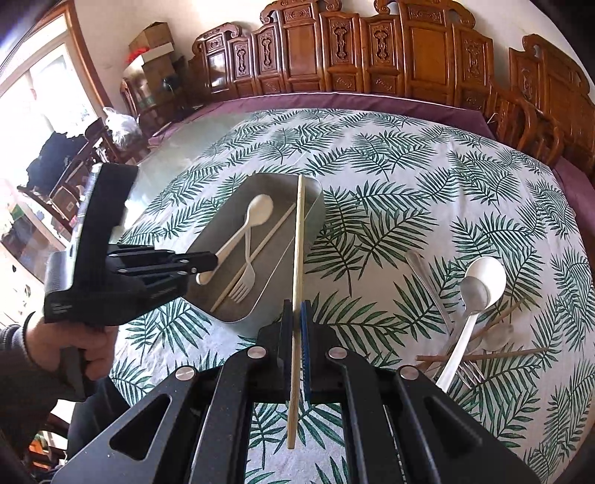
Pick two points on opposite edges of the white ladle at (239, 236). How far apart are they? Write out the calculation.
True size ≈ 13.5 cm
Edges: (205, 284), (269, 196)
Size in the image = √((269 - 205)² + (284 - 196)²) = 109 px
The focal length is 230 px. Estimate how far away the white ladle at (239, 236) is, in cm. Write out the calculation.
Depth = focal length × true size / size in the image = 230 × 13.5 / 109 = 28.5 cm
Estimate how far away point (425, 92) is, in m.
0.797
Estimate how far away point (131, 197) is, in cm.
52.3
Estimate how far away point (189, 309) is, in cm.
27.1
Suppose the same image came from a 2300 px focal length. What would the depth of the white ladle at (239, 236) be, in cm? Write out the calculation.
Depth = focal length × true size / size in the image = 2300 × 13.5 / 109 = 284.9 cm
